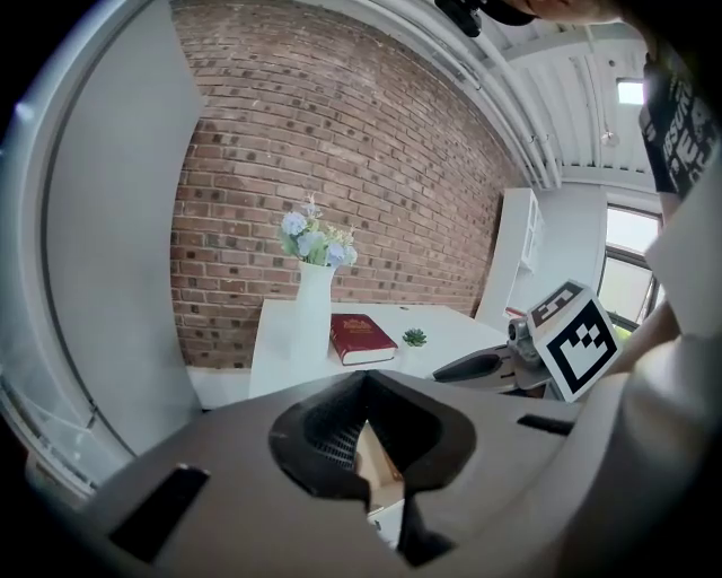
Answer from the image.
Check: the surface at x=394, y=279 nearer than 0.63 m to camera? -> No.
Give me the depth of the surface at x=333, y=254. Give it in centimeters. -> 30.2 cm.
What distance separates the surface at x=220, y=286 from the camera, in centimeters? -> 59.5 cm.
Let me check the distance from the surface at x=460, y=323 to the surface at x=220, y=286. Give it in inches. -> 48.6 in.
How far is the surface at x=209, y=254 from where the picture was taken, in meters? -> 0.543 m.
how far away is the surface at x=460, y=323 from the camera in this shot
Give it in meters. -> 0.912 m.
